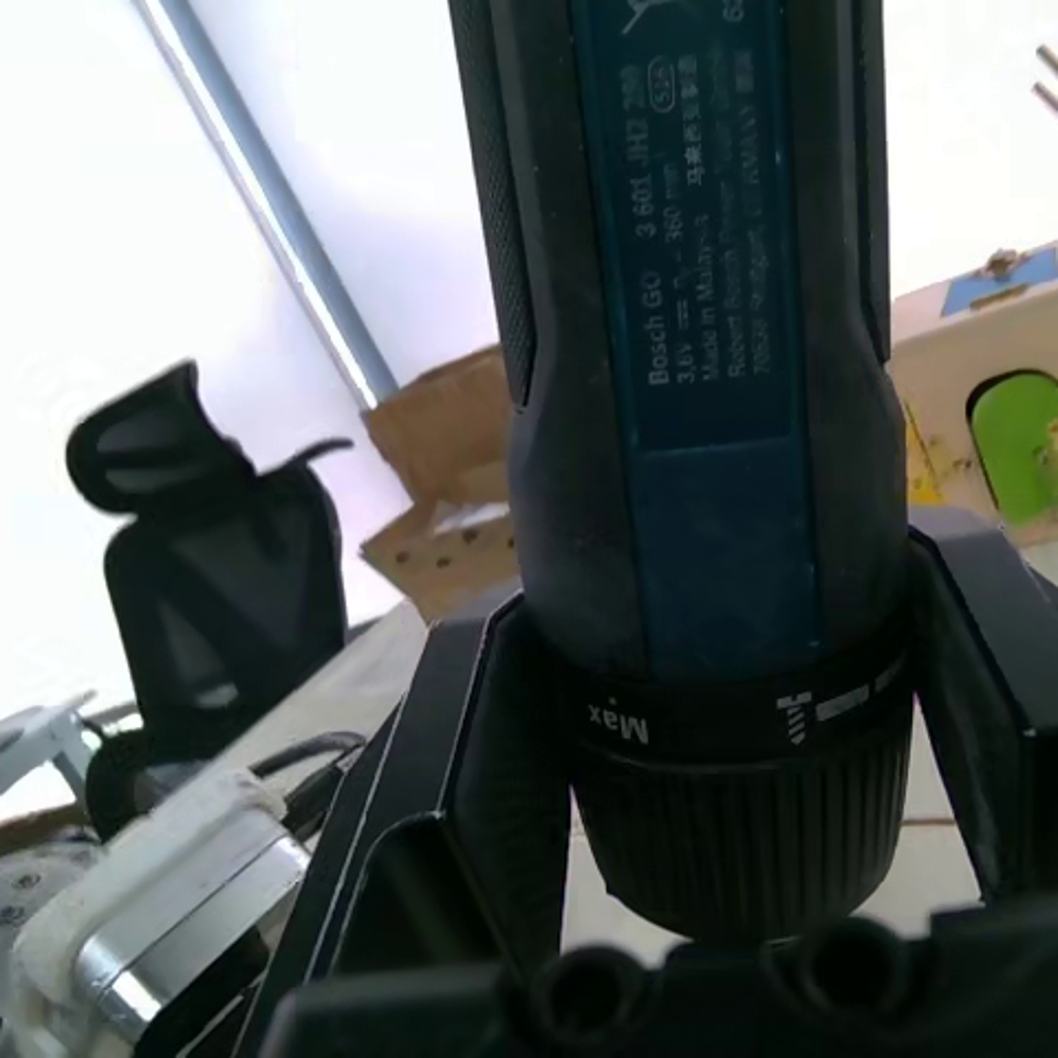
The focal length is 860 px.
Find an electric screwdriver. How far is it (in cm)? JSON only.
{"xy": [679, 153], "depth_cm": 6.1}
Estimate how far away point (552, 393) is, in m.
0.069
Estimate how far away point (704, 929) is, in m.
0.093
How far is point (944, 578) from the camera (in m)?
0.076
